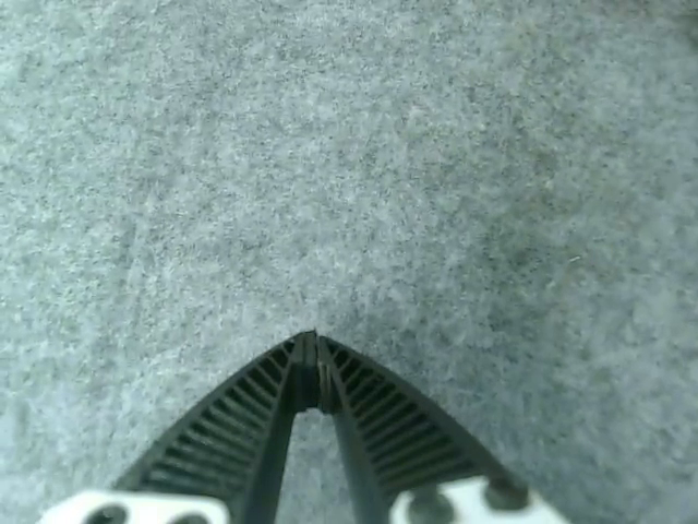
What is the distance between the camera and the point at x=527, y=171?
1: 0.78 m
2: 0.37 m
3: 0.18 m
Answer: 3
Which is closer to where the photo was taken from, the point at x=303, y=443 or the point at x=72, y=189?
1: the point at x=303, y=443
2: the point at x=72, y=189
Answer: 1
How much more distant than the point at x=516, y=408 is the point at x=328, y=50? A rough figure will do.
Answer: 0.04 m
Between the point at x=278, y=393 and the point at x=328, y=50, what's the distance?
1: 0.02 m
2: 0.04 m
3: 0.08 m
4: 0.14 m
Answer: 4
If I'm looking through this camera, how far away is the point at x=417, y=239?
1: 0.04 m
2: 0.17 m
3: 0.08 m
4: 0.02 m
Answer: 2
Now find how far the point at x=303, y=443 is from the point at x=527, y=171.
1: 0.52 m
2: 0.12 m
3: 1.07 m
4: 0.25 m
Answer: 2
